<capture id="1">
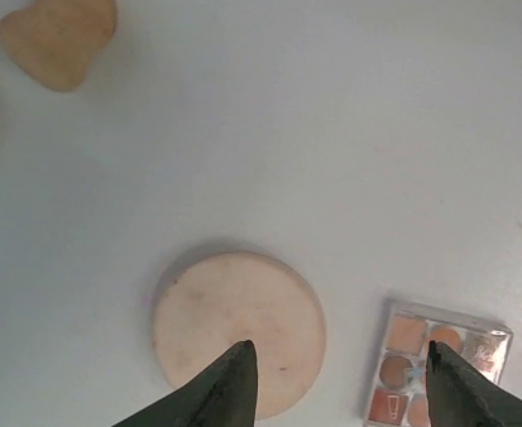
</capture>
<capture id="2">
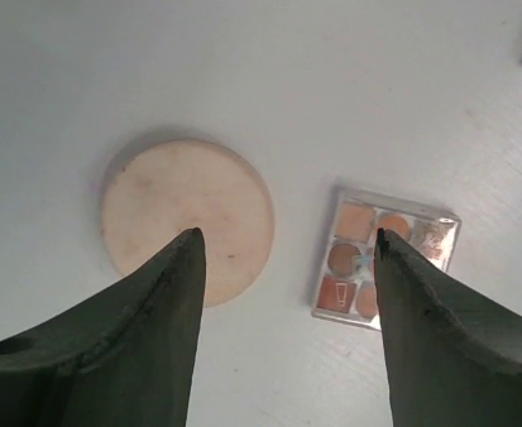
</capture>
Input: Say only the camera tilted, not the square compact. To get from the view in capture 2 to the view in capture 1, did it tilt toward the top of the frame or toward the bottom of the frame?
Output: toward the top of the frame
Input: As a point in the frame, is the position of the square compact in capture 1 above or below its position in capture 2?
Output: below
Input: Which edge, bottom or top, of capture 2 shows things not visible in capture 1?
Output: bottom
